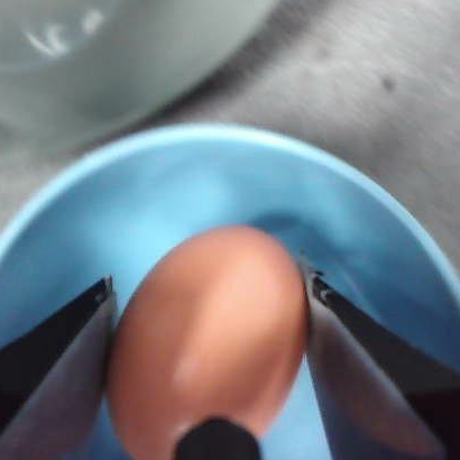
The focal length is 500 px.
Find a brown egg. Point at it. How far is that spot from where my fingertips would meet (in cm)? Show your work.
Where the fingertips would meet: pixel (209, 289), depth ~ 13.4 cm
Brown egg: pixel (209, 343), depth ~ 10.1 cm
Forward = object depth - fingertip depth = 10.1 - 13.4 = -3.3 cm
Right of the fingertips ~ 0.0 cm
Down from the fingertips ~ 0.4 cm
Total distance = sqrt(forward**2 + right**2 + down**2) = sqrt((-3.3)**2 + 0.0**2 + 0.4**2) = 3.3 cm
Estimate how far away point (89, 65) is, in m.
0.17
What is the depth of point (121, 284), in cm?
15.8
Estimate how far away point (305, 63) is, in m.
0.18
